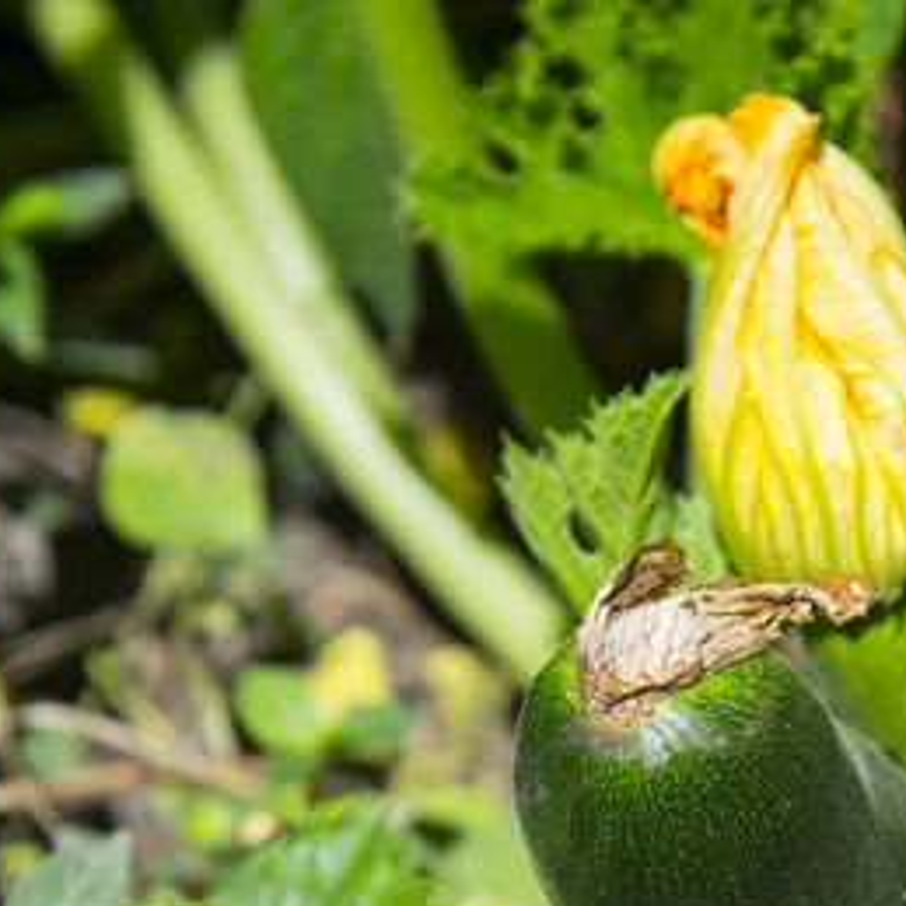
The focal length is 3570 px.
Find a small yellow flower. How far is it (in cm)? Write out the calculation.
Pixel: (813, 355)
Opposite edges: (746, 99), (879, 592)
Size in the image = sqrt((879 - 746)^2 + (592 - 99)^2) = 511 px
Actual size ≈ 8.8 cm
Distance = focal length * actual size / size in the image = 3570 * 8.8 / 511 = 61.5 cm
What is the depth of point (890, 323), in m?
0.612
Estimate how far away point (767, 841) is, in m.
0.584
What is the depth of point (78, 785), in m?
0.903
